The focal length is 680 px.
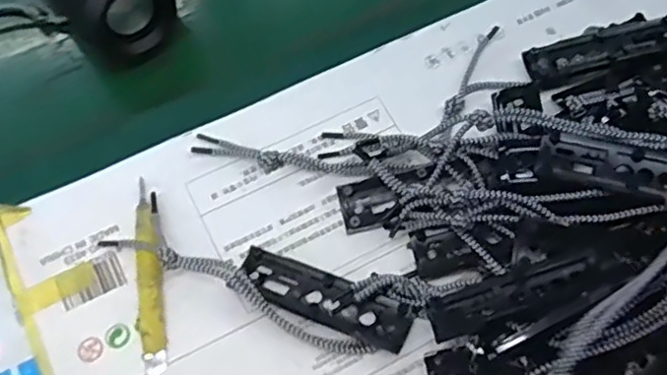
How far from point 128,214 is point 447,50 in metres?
0.225

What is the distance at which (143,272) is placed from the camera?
1.255 feet

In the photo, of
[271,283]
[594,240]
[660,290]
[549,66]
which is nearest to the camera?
[660,290]

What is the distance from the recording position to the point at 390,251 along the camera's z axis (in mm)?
380

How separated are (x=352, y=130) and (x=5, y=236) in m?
0.211

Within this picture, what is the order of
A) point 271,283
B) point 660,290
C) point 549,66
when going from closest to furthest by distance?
point 660,290
point 271,283
point 549,66

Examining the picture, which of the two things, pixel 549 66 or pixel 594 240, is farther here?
pixel 549 66

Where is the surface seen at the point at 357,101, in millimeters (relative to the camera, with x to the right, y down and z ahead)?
(15, -54, 432)

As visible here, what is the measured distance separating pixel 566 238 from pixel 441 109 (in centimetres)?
12.3

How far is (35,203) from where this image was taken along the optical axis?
0.406 metres

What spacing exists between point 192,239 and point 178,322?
49 millimetres

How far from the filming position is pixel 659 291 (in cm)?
30.9

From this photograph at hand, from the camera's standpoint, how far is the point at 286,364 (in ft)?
1.178

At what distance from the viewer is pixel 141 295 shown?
0.377m

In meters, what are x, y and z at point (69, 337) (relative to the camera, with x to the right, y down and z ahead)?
(-0.141, 0.081, 0.372)

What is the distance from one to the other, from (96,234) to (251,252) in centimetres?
9.1

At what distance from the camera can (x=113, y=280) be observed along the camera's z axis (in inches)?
15.14

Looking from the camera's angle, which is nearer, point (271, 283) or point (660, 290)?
point (660, 290)

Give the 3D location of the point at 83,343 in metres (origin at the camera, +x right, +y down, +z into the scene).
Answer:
(-0.133, 0.084, 0.370)

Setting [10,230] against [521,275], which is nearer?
[521,275]

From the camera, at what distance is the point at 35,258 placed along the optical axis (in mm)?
393

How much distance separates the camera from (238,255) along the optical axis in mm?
387

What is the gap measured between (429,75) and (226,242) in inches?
6.65
